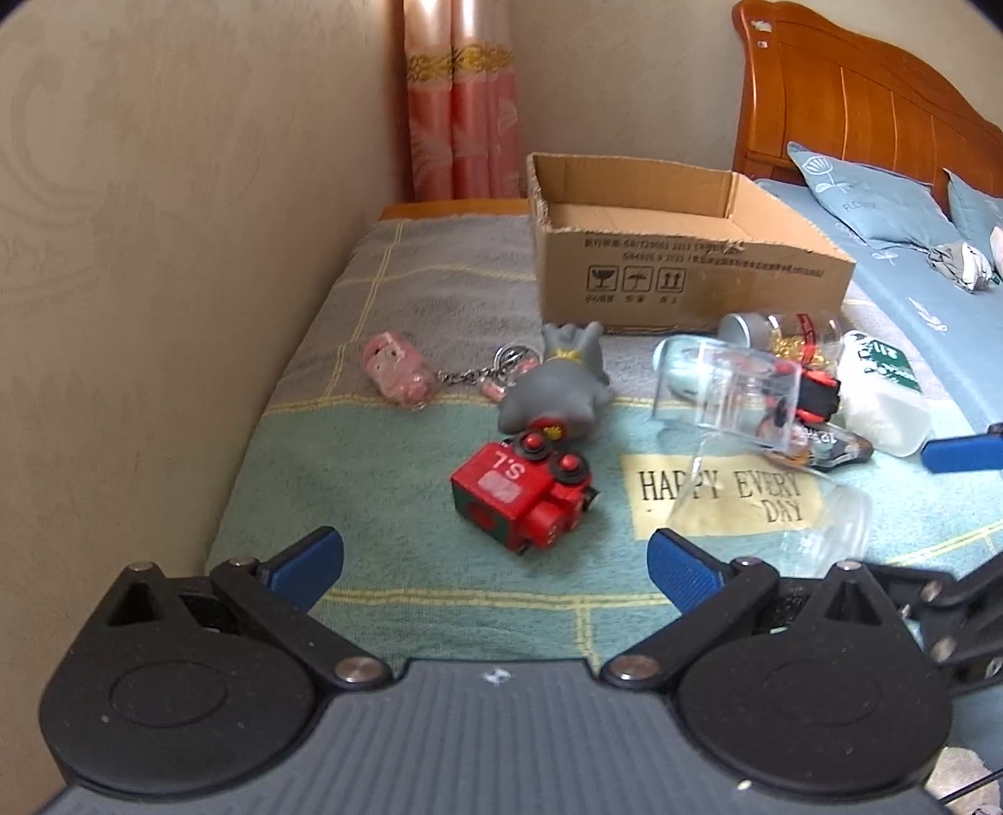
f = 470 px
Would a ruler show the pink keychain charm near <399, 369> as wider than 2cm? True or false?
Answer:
True
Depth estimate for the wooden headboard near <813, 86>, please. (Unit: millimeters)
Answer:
Roughly 876mm
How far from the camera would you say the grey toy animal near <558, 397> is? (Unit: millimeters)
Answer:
Roughly 221mm
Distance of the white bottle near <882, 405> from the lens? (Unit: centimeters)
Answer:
Roughly 21.9cm
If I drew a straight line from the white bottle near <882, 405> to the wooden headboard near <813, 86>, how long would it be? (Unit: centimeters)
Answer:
Roughly 138.7cm
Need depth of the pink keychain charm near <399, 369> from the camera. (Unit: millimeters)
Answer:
Roughly 266mm
